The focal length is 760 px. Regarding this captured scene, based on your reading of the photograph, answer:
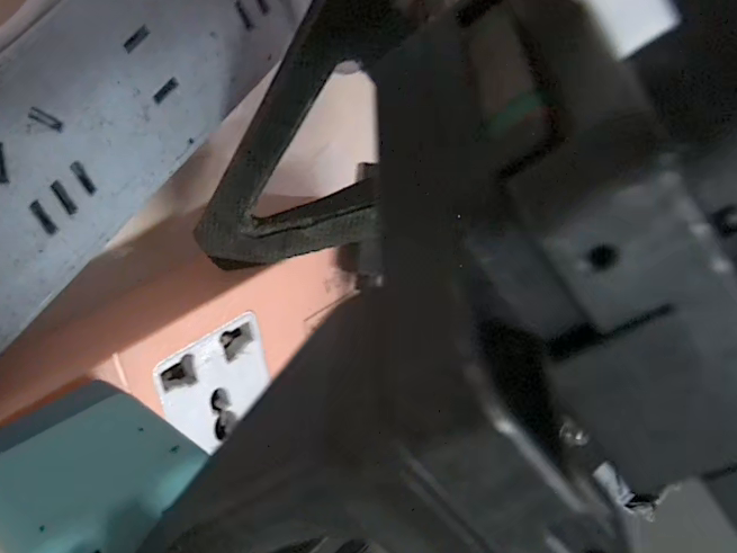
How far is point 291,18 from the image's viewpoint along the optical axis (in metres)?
0.204

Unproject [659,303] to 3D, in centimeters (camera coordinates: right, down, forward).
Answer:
(3.2, 0.4, 9.8)

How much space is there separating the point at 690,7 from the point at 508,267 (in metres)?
0.043

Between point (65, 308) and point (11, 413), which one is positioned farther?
point (65, 308)

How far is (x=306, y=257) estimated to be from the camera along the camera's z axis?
0.215 m

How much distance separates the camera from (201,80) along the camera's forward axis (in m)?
0.185

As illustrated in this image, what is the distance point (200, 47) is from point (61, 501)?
0.107 m

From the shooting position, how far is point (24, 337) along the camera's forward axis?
0.169m

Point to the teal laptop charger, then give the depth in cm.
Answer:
[72, 516], 12.8 cm

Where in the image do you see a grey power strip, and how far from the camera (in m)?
[39,154], 0.155 m

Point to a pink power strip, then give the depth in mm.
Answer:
(108,329), 176 mm

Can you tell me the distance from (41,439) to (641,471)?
107 millimetres

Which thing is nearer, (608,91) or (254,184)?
(608,91)

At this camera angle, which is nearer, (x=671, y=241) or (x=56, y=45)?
(x=671, y=241)

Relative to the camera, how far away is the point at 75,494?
13.2 centimetres

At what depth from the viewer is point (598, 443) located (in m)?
0.110

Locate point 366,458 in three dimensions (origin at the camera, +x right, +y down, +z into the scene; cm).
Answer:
(-0.1, 2.0, 8.9)

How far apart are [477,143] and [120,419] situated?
87 mm

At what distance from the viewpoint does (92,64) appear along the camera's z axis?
6.41 inches

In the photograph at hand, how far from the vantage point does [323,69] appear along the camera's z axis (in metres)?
0.183
